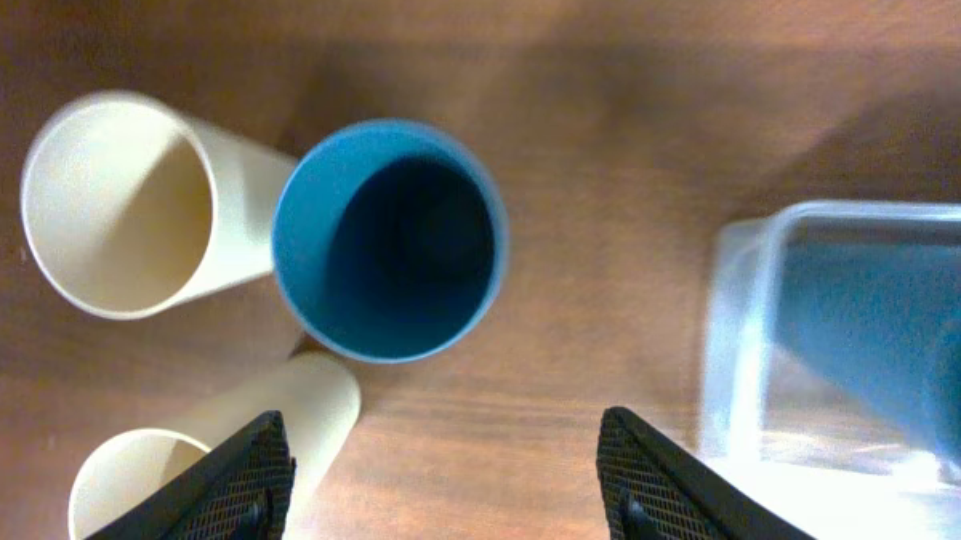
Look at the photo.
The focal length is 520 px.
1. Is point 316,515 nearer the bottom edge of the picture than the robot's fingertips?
Yes.
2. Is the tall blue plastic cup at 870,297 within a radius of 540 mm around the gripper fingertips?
Yes.
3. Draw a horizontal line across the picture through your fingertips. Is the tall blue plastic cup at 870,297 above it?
Yes.
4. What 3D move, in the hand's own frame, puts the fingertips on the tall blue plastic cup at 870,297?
Right: 179 mm, down: 41 mm, forward: 118 mm.
